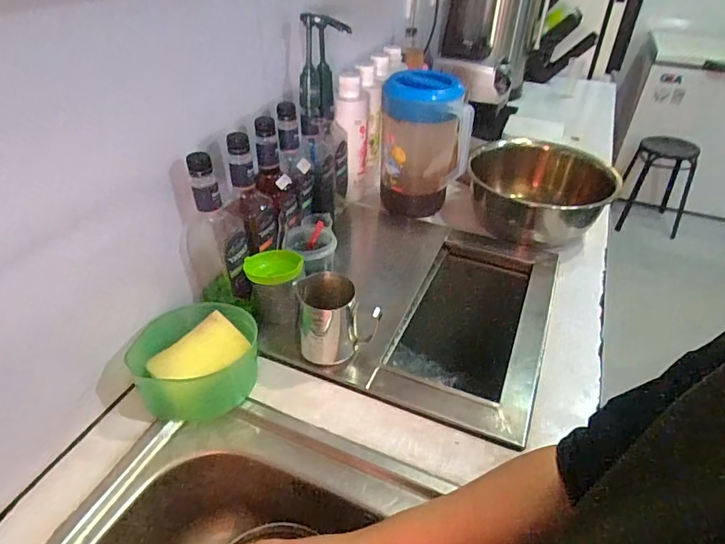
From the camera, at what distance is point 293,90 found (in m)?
0.769

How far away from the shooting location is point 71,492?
1.742 feet

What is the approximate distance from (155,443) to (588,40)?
6.308 ft

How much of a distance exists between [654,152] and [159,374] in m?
2.593

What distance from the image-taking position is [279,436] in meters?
0.587

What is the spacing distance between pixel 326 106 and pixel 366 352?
1.480 feet

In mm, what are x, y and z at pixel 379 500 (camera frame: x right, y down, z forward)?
(19, 257, 529)

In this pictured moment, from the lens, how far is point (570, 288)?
829 millimetres

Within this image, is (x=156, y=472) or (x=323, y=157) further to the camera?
(x=323, y=157)

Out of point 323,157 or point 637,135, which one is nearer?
point 323,157

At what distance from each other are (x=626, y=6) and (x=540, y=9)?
0.528 m

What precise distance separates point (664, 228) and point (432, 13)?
6.476ft

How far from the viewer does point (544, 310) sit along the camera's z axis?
77.3cm

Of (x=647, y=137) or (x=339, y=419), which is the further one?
(x=647, y=137)

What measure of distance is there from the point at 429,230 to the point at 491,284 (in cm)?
16.2

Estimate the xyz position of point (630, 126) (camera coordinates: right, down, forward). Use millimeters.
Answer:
(1351, -731, 2372)

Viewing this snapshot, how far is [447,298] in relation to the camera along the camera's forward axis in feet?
3.181

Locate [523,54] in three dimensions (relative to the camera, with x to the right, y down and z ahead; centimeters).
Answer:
(50.6, -68.3, 147.7)

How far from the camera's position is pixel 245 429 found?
0.593 metres

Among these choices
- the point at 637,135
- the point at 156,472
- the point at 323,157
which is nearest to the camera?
the point at 156,472

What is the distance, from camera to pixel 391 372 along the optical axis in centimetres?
65.4

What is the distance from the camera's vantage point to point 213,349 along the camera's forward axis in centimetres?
63.4

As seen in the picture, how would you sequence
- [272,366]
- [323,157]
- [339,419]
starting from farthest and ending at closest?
[323,157], [272,366], [339,419]
